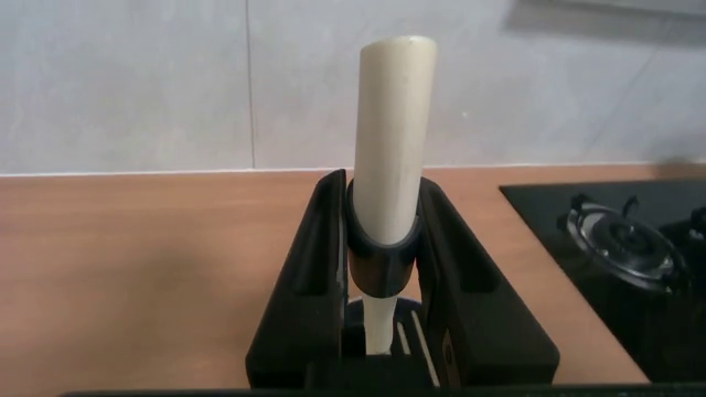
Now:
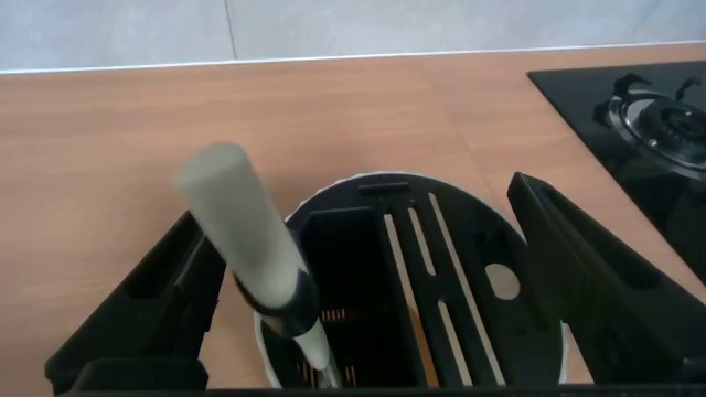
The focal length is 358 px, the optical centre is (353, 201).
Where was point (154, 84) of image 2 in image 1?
[182, 189]
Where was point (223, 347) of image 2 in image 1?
out of view
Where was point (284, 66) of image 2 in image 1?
[293, 176]
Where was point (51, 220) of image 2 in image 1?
[88, 312]
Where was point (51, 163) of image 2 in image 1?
[91, 259]
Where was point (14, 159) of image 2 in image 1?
[60, 254]
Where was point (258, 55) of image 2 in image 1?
[271, 165]
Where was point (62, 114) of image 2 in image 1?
[103, 214]
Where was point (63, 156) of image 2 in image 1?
[101, 252]
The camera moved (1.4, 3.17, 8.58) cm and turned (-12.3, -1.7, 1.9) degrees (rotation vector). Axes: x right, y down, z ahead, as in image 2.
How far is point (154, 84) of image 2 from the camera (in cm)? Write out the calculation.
In image 1: (182, 189)
Lens distortion: small
Corrected for the turn = (182, 189) rotated by (12.3, 1.7, -1.9) degrees = (189, 117)
Shift in x = 189 - 154 = 35 px
Pixels from centre = 189 - 353 = -164 px
Depth = (focal length · move right - pixels from centre · move ahead) / shift = (358 · 1.4 - (-164) · 8.58) / 35 = (501.2 - (-1407.12)) / 35 = 1908.32 / 35 = 54.5 cm
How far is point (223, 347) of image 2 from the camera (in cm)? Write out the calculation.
In image 1: out of view, so can't triangulate
Depth by eye ≈ 32.4 cm
